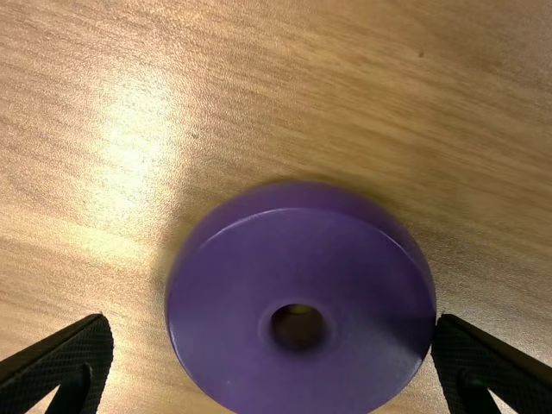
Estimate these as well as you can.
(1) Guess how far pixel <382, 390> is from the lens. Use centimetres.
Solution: 9.9
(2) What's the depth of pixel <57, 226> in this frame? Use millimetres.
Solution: 107
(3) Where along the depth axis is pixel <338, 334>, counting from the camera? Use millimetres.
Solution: 92
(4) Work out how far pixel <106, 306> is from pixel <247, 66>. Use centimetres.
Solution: 9.2
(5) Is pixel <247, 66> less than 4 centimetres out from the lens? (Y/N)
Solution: N
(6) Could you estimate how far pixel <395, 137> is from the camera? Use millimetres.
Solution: 93
